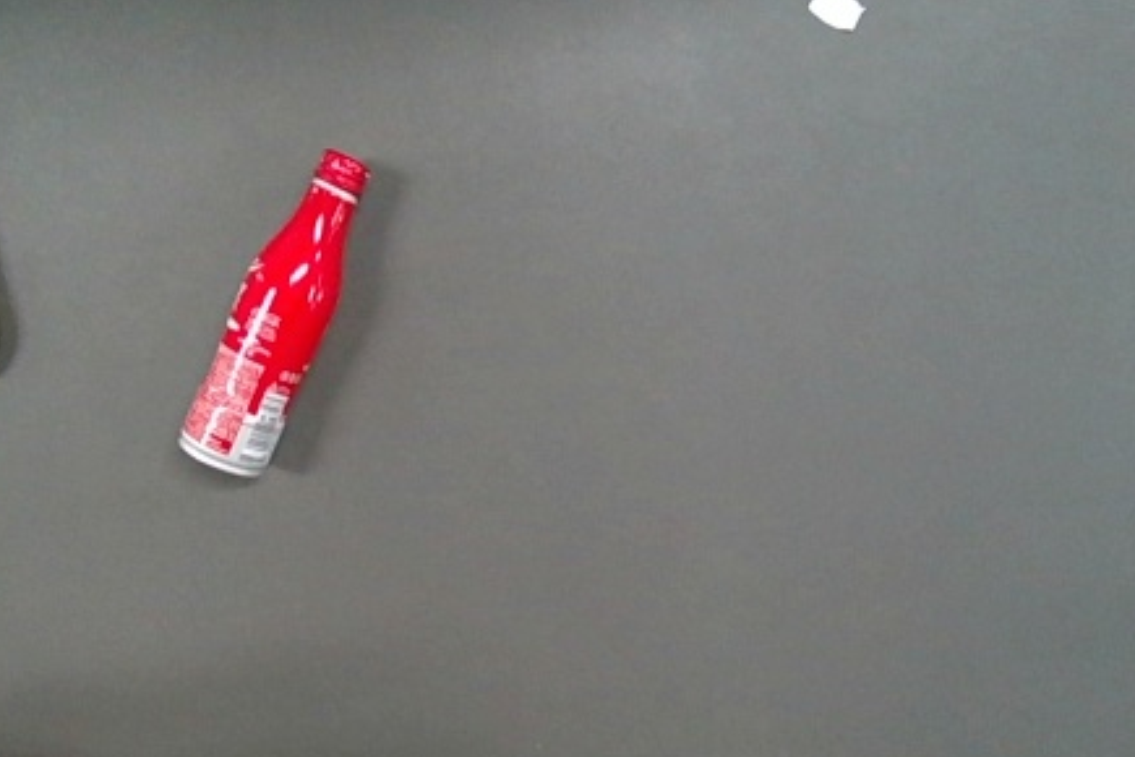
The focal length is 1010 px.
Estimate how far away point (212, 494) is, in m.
0.621
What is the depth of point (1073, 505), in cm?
61.6
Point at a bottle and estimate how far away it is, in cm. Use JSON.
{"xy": [290, 293], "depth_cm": 54.5}
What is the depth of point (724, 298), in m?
0.597
